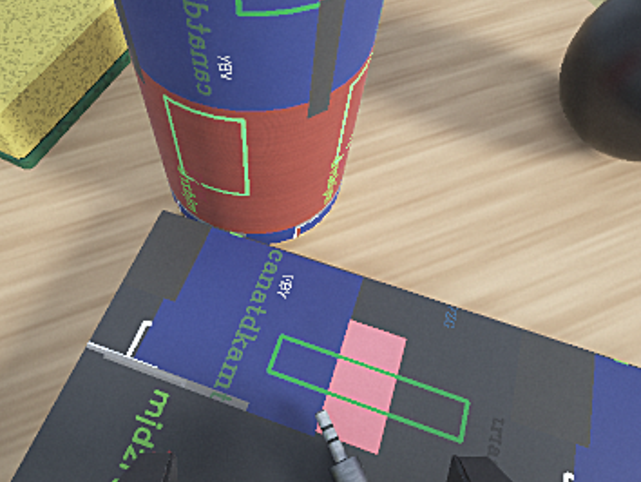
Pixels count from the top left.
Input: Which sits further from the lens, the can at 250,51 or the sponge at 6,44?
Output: the sponge
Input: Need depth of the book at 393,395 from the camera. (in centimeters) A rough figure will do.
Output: 14 centimeters
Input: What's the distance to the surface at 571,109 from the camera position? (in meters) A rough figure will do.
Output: 0.19 meters
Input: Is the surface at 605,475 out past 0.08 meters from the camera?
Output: yes
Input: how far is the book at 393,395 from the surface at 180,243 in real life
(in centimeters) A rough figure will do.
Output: 8 centimeters
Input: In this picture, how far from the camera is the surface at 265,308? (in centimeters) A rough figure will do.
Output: 15 centimeters
